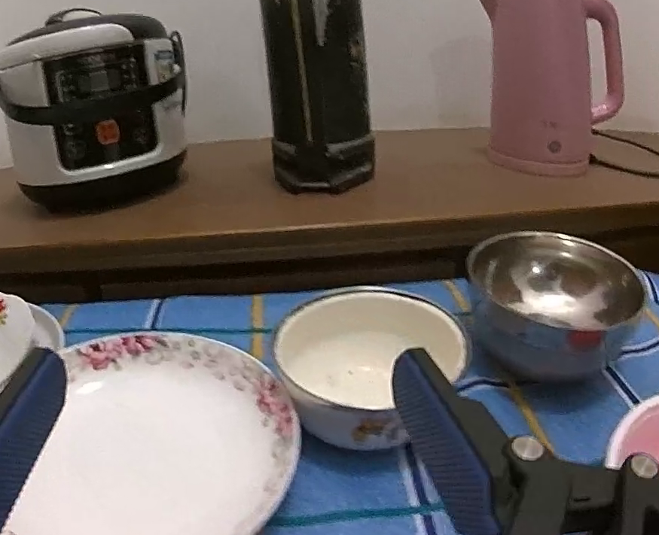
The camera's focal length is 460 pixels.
How far from the camera would you say the spot at (x=430, y=421) is in inches? 3.8 inches.
Give the depth of the spot at (x=59, y=65) relative to the camera. Use inches. 13.9 inches.
the spot at (x=193, y=462) or the spot at (x=81, y=240) nearer to camera The spot at (x=193, y=462).
